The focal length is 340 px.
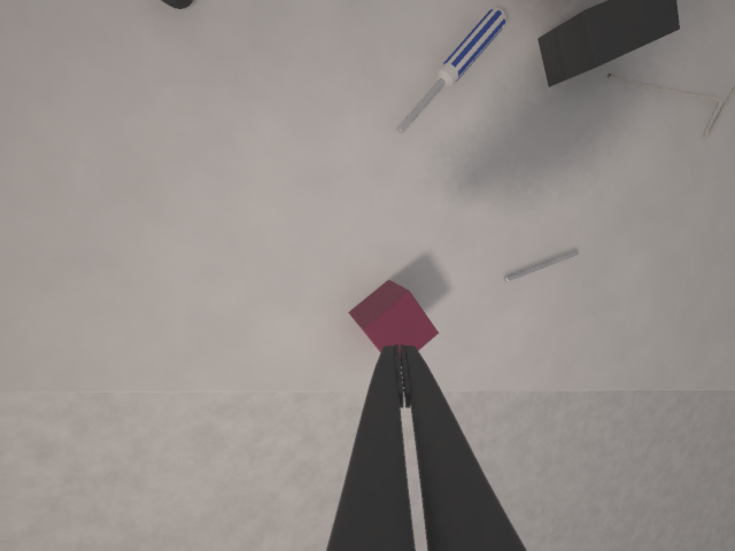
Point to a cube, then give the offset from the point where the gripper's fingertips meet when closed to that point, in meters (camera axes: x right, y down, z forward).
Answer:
(393, 318), offset (0.004, -0.003, 0.091)

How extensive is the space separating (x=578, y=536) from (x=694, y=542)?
0.94 m

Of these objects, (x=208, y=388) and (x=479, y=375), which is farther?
(x=479, y=375)

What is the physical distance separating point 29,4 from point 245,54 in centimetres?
11.1

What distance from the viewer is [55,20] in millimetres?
192

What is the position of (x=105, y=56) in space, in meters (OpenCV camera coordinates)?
(-0.154, -0.128, 0.202)

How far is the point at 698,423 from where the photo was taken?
66.58 inches

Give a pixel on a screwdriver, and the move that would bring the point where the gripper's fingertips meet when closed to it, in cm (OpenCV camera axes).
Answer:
(461, 60), offset (5.4, -19.0, 10.0)

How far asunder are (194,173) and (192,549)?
49.18 inches

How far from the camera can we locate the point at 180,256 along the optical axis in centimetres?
23.3

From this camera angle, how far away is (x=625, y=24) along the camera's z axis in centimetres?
25.4

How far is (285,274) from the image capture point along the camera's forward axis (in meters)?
0.26

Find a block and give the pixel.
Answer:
(604, 35)

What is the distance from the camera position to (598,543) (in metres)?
1.62

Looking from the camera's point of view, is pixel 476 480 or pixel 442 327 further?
pixel 442 327

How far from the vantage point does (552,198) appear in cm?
31.7

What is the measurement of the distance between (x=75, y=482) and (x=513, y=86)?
126.9 centimetres

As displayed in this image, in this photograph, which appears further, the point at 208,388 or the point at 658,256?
the point at 658,256

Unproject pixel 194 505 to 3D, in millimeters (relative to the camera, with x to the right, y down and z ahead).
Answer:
(-501, 667, 996)

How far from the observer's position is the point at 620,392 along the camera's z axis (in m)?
1.47
